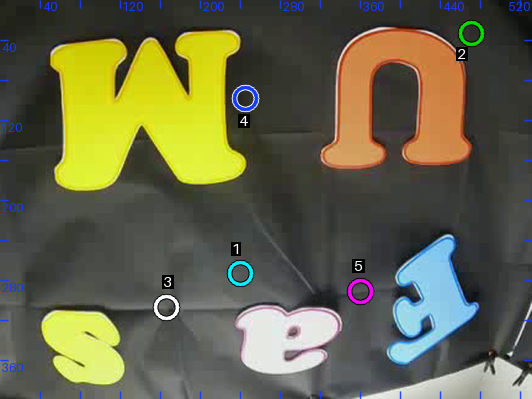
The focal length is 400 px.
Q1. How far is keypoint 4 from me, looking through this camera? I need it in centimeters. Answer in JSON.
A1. {"estimate_cm": 60.0}

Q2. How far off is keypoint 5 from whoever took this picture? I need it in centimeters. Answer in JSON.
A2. {"estimate_cm": 77.0}

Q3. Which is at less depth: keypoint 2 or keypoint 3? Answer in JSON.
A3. {"estimate": "keypoint 2"}

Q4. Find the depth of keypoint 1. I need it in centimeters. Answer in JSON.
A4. {"estimate_cm": 70.7}

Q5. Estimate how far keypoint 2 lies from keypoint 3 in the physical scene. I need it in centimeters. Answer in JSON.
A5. {"estimate_cm": 81.7}

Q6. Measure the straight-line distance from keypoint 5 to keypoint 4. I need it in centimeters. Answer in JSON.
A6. {"estimate_cm": 48.8}

